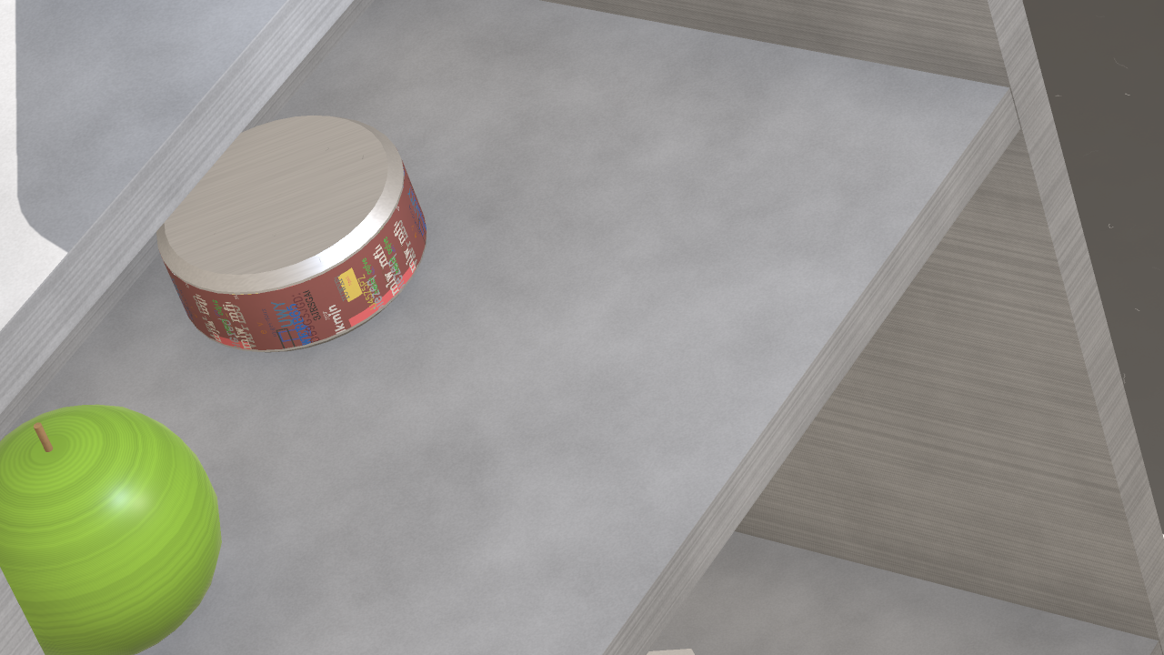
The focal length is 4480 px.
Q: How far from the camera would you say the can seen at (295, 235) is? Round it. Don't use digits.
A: one hundred forty-five centimetres
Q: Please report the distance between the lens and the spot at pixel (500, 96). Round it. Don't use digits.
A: one hundred fifty-three centimetres
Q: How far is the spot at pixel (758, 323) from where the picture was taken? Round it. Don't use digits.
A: one hundred forty-one centimetres
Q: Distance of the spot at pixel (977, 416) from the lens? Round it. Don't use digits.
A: one hundred sixty centimetres
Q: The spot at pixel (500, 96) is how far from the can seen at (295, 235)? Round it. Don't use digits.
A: twelve centimetres
